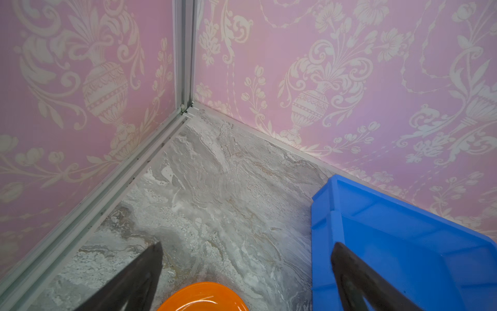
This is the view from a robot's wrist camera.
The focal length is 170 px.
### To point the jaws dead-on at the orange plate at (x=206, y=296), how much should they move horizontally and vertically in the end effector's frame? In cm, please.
5.6 centimeters left and 18.5 centimeters down

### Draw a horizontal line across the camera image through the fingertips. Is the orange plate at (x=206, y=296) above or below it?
below

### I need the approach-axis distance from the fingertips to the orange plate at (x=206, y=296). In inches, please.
2.7 inches

